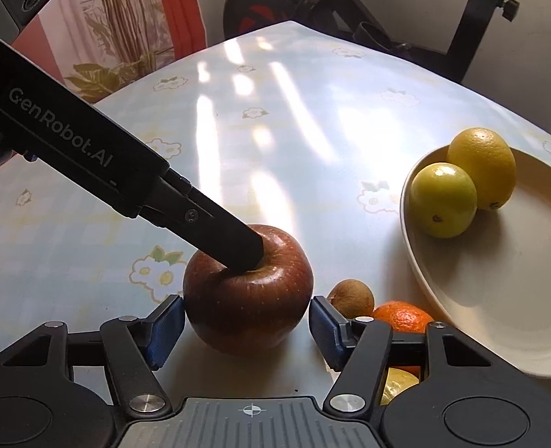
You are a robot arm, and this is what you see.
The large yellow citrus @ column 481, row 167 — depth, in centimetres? Close to 20.2 centimetres.
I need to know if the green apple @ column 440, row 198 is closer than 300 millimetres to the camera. yep
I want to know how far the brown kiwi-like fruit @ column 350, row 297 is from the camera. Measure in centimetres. Roughly 15.7 centimetres from the viewpoint.
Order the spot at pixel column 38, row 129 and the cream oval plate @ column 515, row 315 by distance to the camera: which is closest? The nearer one is the spot at pixel column 38, row 129.
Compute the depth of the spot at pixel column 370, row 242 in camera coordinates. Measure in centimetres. 22.5 centimetres, roughly.
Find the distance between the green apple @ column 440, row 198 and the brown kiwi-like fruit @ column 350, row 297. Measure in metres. My estimate is 0.090 metres.
